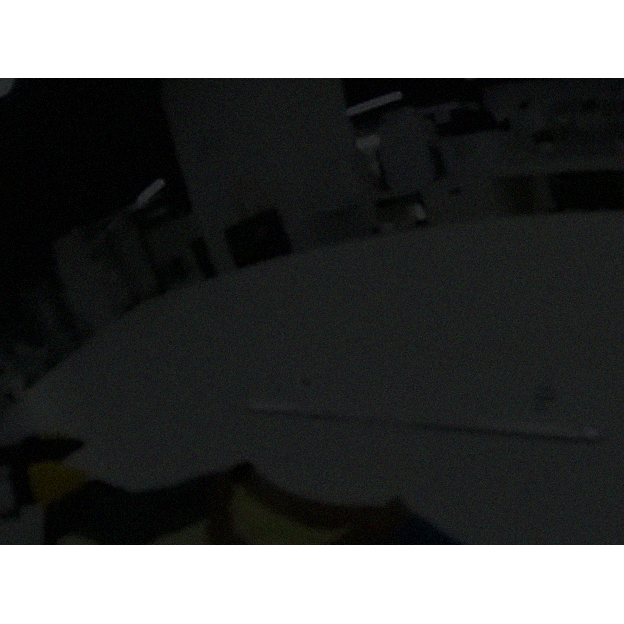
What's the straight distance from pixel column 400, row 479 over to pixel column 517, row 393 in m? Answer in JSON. {"value_m": 0.10}
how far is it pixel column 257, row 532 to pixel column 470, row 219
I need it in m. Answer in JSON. {"value_m": 2.04}
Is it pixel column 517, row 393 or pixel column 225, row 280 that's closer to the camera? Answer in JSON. {"value": "pixel column 517, row 393"}
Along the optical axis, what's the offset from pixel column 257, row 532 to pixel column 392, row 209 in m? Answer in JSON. {"value_m": 2.80}
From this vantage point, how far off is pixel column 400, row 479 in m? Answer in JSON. {"value_m": 0.21}
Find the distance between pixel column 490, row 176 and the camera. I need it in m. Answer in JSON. {"value_m": 1.87}
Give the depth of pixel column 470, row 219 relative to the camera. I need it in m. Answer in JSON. {"value_m": 1.98}
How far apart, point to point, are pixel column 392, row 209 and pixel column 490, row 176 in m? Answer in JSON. {"value_m": 1.18}
